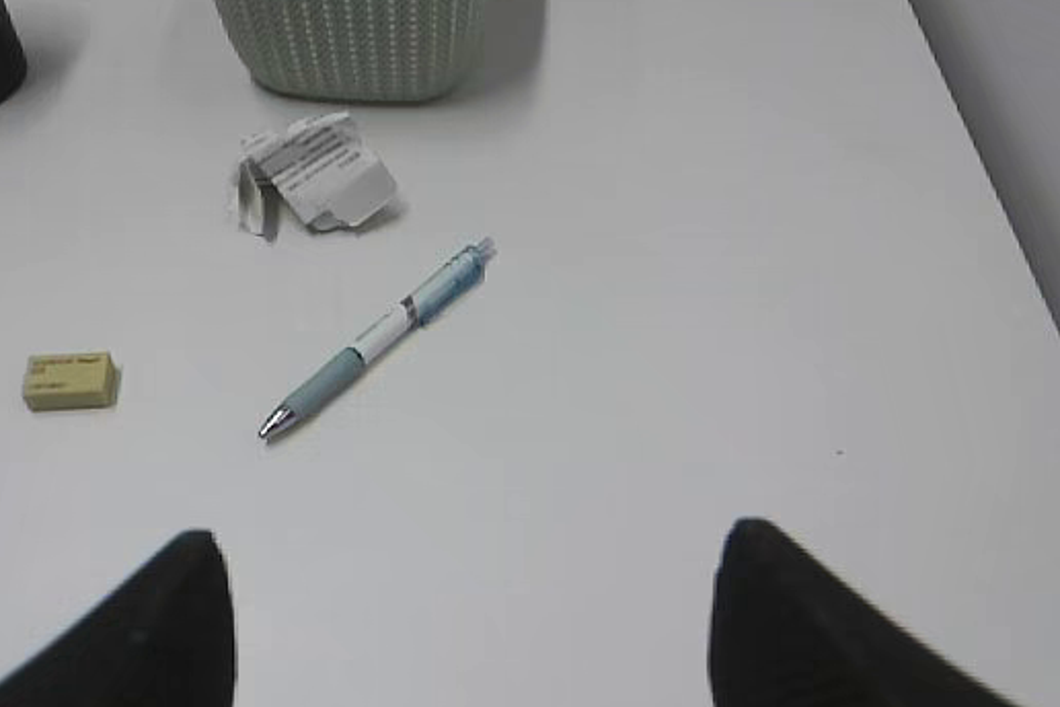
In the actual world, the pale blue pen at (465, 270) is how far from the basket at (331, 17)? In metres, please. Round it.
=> 0.14 metres
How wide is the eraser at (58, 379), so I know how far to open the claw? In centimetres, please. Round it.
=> 2 centimetres
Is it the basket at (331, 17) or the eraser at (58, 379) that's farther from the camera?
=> The basket
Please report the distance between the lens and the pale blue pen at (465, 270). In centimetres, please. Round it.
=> 45 centimetres
